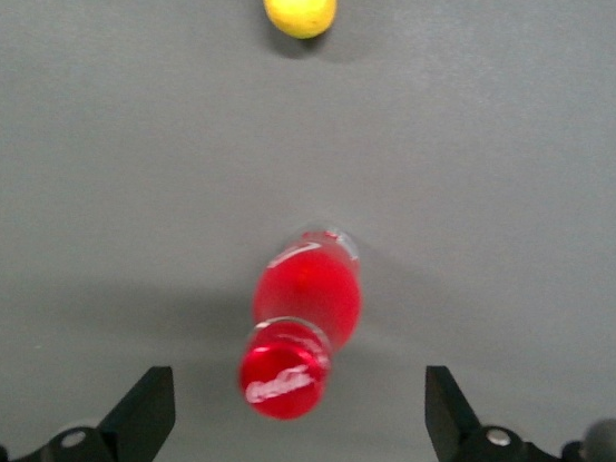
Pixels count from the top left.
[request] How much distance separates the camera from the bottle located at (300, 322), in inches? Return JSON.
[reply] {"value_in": 5.3}
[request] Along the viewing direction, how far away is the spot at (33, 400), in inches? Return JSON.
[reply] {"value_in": 13.3}
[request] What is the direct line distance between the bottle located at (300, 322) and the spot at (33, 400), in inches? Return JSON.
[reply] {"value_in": 12.2}
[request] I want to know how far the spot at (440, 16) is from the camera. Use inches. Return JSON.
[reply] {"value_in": 11.1}
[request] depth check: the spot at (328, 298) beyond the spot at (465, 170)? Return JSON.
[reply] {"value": false}
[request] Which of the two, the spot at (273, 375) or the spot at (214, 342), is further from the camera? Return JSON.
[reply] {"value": "spot at (214, 342)"}
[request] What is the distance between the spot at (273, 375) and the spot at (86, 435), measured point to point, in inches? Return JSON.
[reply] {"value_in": 1.9}
